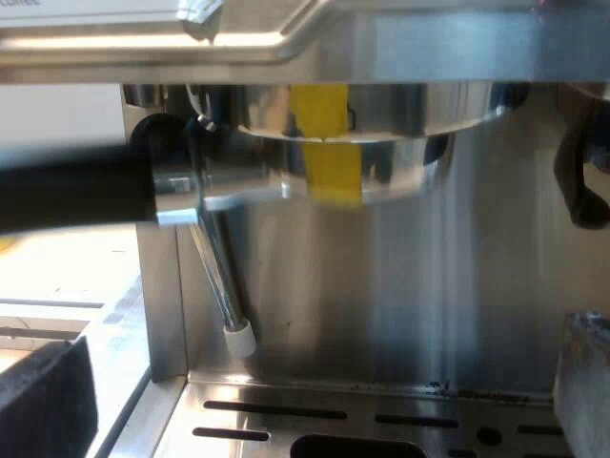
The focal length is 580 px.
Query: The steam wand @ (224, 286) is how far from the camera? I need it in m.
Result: About 0.259 meters
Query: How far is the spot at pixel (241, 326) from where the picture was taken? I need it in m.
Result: About 0.267 meters
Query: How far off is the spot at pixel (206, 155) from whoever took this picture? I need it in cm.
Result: About 17.1 centimeters
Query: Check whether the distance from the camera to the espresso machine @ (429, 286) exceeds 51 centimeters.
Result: Nope
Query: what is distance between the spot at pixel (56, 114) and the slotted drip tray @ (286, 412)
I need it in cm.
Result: About 46.1 centimeters
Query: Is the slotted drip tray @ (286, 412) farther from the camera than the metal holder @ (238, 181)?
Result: Yep
